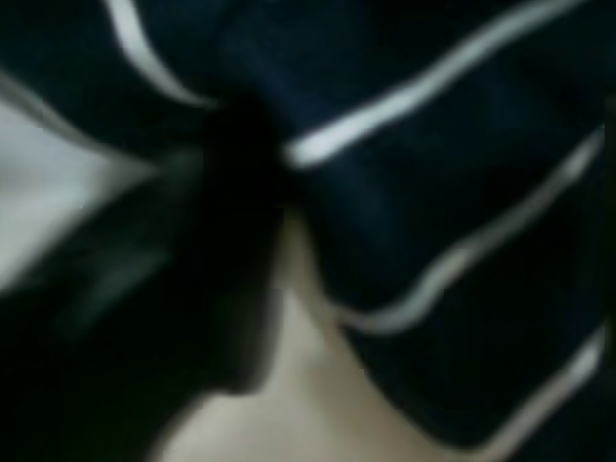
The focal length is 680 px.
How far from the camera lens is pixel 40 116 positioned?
4.15 inches

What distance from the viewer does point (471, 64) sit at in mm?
98

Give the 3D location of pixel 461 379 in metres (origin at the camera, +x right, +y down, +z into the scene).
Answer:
(0.023, 0.022, 0.102)

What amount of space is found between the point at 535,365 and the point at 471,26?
0.171ft

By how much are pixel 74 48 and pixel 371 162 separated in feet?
0.14

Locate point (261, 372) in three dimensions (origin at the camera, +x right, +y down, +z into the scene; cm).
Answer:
(-0.6, 2.1, 11.0)

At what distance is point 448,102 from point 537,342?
0.04m

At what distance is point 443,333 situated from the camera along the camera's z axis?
0.10 metres

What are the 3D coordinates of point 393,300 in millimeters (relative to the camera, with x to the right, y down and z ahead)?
(13, 10, 100)

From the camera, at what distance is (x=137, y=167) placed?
102mm

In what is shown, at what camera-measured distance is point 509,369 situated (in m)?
0.10

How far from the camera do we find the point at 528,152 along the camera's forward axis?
0.10 meters

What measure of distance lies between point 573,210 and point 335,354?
0.04 metres

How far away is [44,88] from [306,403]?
0.06 m

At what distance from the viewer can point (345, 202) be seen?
0.10 meters

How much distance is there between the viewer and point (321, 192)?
98 mm

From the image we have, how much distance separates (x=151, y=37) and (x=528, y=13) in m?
0.06

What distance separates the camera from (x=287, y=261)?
10.7cm
